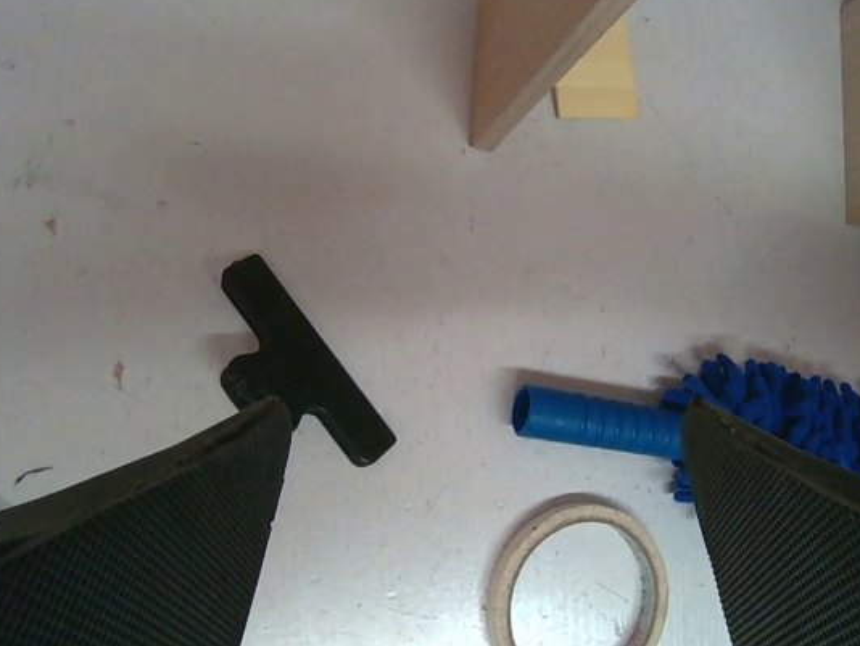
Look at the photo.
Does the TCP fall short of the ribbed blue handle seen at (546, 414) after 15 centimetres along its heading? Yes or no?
No.
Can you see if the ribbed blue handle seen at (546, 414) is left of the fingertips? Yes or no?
No.
